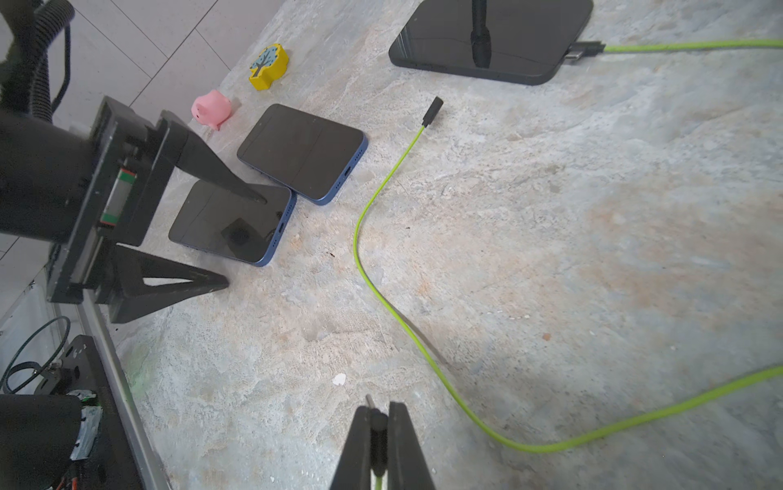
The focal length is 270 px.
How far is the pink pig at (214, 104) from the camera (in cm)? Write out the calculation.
Real span: about 4.3 cm
Edge pixels: (201, 123), (222, 94)
Span in pixels = sqrt((222 - 201)^2 + (123 - 94)^2) = 36 px
Distance from the camera = focal length * real span / span in pixels = 270 * 4.3 / 36 = 32.2 cm
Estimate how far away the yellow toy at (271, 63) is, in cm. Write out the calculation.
Real span: about 5.4 cm
Edge pixels: (252, 84), (284, 51)
Span in pixels = sqrt((284 - 252)^2 + (84 - 51)^2) = 46 px
Distance from the camera = focal length * real span / span in pixels = 270 * 5.4 / 46 = 31.7 cm
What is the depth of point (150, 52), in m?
0.395
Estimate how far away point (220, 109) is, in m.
0.346
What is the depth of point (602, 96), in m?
0.171
